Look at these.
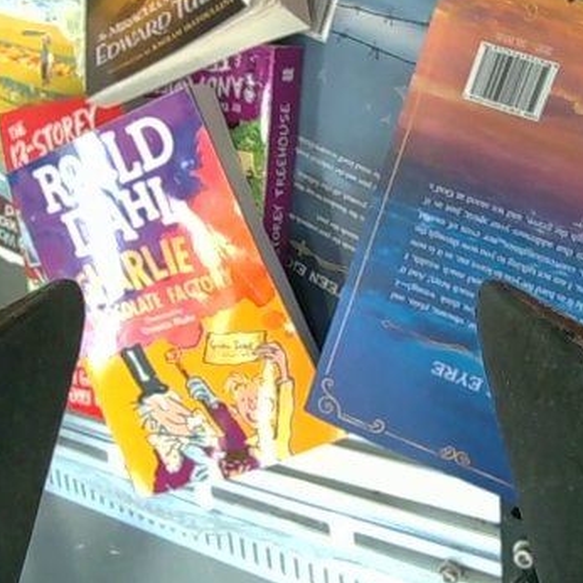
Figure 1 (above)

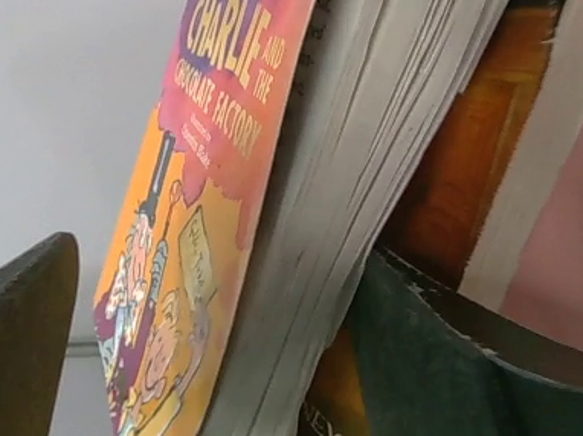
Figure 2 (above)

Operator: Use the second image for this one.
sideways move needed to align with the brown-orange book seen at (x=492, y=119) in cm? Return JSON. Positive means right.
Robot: {"right_cm": 5.7}
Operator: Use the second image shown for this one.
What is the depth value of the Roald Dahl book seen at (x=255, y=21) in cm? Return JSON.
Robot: {"value_cm": 13.7}
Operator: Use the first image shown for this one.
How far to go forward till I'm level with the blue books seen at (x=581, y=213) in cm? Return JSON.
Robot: {"value_cm": 8.1}
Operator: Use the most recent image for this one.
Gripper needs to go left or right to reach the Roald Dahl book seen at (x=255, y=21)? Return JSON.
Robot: {"value": "right"}
